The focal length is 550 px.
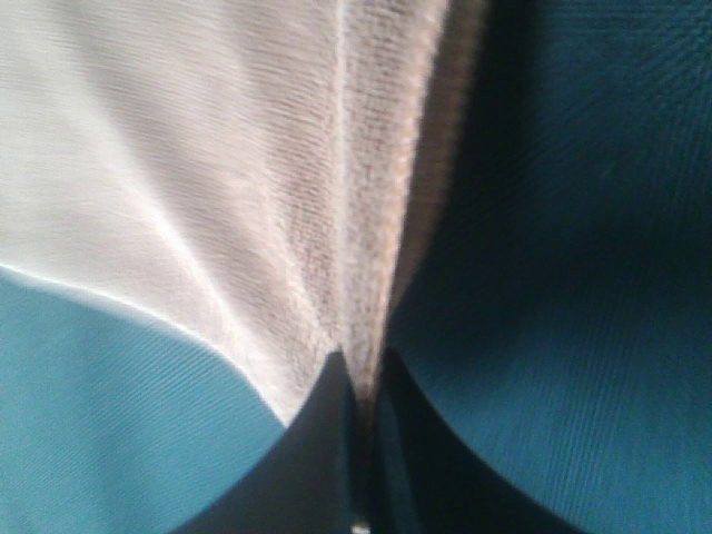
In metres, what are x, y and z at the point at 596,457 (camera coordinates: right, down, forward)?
(0.056, 0.049, 0.130)

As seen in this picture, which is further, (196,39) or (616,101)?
(196,39)

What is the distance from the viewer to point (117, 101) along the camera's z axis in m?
0.162

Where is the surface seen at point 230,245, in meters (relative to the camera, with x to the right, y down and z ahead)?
(-0.036, -0.001, 0.160)

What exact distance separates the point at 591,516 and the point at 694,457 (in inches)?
1.18

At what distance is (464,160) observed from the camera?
12.4 cm

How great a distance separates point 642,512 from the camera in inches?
5.07

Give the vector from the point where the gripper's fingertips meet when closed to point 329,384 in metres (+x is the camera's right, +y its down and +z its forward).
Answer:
(-0.005, -0.007, -0.021)

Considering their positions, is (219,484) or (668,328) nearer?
(668,328)

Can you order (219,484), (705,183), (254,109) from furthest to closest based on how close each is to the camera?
1. (219,484)
2. (254,109)
3. (705,183)

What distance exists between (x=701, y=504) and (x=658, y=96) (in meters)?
0.088

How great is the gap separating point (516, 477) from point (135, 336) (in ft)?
0.463

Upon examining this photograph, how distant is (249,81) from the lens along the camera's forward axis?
141 mm

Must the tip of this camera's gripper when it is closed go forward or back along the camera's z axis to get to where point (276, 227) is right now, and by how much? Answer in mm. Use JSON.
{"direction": "forward", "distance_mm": 29}

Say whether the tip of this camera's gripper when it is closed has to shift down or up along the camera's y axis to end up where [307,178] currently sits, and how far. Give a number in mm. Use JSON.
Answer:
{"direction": "up", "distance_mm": 49}

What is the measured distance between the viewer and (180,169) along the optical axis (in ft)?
0.524

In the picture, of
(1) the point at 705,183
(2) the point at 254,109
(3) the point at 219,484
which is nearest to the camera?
(1) the point at 705,183

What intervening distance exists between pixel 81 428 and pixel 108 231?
0.117 meters

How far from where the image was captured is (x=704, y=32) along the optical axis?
0.096 metres

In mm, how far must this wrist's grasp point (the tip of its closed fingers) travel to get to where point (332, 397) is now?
27

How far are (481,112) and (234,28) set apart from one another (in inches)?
2.55

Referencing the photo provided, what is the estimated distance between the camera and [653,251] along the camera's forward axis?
11.1 centimetres

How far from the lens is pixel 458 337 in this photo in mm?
138

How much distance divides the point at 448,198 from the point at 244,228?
60 millimetres

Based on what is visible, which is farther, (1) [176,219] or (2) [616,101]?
(1) [176,219]

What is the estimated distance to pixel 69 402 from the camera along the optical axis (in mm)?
252

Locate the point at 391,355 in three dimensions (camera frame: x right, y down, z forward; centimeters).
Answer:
(0.7, 2.2, 11.2)
